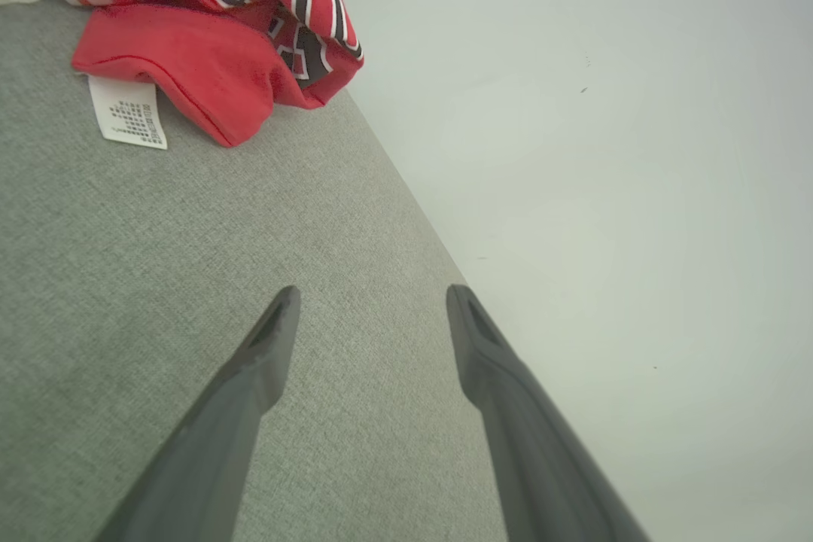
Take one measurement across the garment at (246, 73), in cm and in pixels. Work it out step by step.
True size ≈ 13.5 cm
Edge pixels: (87, 73), (355, 73)
Size in the image = 355 - 87 = 268 px
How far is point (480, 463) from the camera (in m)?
0.301
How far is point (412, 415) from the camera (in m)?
0.248
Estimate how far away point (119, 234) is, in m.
0.141
